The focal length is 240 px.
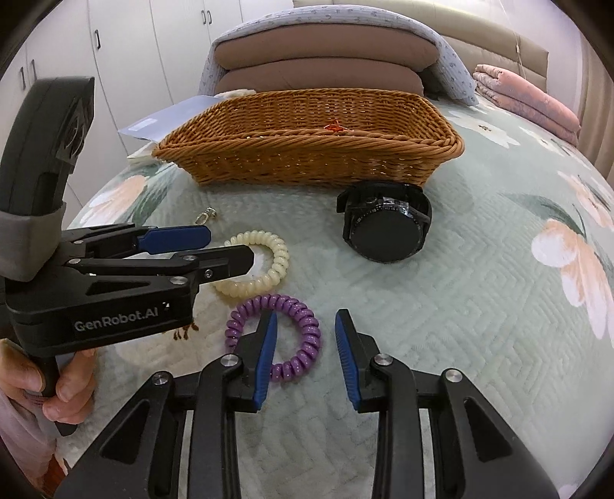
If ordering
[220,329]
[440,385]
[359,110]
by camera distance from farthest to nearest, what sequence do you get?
[359,110] > [220,329] > [440,385]

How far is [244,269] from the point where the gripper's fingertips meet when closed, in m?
0.05

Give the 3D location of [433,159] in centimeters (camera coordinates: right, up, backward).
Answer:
(8.7, 6.6, -13.5)

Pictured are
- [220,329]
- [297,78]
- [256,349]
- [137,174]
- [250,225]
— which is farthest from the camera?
[297,78]

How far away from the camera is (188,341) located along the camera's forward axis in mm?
123

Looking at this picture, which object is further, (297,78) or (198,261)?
(297,78)

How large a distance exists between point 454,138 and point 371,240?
104 mm

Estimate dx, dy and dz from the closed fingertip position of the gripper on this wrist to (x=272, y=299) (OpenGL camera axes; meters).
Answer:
(-0.020, 0.011, -0.005)

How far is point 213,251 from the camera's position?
123 millimetres

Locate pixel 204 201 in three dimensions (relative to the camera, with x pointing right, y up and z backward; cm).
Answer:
(-10.1, 5.4, -21.4)

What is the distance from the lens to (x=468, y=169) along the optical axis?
22.4 cm

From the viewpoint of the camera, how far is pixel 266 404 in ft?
0.33

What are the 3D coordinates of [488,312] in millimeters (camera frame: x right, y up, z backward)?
(116, -36, -114)

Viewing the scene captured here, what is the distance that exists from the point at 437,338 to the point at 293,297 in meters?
0.09

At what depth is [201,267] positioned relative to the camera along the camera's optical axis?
111 mm

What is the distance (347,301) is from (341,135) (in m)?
0.11

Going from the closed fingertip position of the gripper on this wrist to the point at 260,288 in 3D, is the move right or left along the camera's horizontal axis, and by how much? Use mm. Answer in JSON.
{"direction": "left", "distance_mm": 28}

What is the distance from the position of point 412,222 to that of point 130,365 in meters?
0.20

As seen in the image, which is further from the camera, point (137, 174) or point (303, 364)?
point (137, 174)

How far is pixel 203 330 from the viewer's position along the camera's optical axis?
12.8 cm

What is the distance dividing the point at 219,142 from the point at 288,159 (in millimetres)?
56

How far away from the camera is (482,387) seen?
8.6cm

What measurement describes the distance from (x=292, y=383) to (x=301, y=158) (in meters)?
0.16

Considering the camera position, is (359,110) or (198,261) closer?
(198,261)

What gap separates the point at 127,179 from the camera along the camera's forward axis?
0.31m

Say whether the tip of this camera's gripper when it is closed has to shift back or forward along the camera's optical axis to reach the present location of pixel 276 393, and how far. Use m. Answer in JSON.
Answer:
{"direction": "back", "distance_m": 0.026}

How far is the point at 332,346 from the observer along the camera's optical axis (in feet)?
0.38
